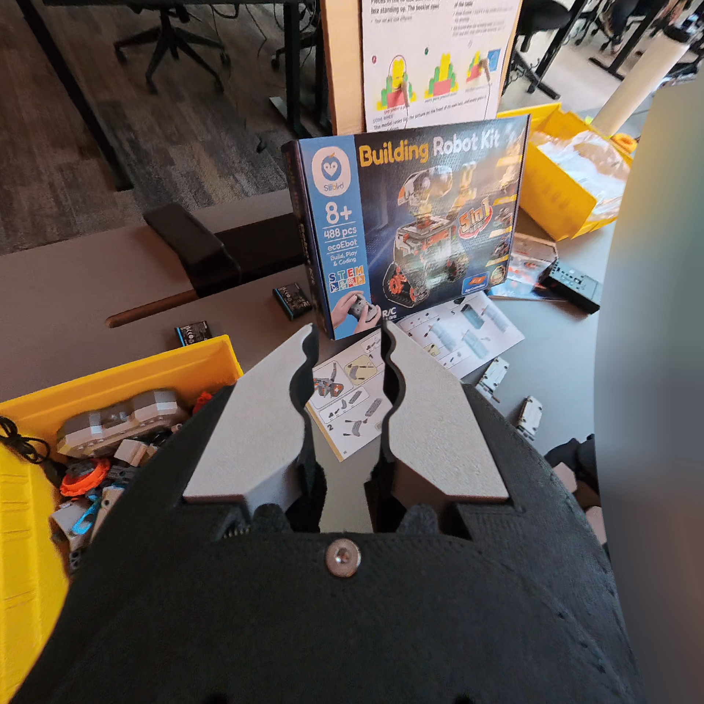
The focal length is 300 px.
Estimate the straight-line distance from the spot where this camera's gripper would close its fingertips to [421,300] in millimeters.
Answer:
304

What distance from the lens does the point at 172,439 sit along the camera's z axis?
0.077 m

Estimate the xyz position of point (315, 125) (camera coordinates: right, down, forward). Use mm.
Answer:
(-243, -1493, 1947)

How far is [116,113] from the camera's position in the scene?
1664mm

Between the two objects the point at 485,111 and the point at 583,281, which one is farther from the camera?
the point at 583,281

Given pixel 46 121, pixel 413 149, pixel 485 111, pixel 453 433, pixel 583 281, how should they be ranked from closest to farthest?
pixel 453 433 < pixel 413 149 < pixel 485 111 < pixel 583 281 < pixel 46 121

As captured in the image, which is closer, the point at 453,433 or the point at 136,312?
the point at 453,433

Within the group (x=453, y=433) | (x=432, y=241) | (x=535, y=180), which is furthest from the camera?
(x=535, y=180)

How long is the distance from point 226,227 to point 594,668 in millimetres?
578

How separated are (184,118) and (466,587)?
7.934ft

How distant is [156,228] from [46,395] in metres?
0.302

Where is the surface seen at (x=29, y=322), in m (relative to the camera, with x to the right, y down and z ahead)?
(-0.413, -0.038, 0.378)

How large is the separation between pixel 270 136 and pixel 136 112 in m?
0.756

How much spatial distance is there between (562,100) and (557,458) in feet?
12.458

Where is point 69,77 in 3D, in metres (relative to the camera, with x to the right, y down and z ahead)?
(-1.156, -1.126, 1.210)

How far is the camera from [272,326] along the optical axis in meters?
0.429

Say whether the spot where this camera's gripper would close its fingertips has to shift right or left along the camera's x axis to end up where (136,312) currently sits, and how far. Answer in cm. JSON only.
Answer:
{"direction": "left", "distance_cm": 29.8}

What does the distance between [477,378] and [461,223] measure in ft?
0.730

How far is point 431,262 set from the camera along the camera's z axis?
409 mm

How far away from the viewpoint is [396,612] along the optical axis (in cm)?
4.4

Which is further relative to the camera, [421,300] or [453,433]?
[421,300]

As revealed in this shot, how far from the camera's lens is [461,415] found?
0.083 meters

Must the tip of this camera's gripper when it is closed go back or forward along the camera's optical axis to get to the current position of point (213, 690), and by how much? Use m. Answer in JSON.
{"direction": "back", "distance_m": 0.115}

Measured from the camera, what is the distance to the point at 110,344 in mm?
382

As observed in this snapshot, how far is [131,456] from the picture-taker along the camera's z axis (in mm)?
295

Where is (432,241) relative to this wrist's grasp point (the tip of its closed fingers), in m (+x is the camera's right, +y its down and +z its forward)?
(0.109, -0.133, 0.243)

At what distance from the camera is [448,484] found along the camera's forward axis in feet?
0.214
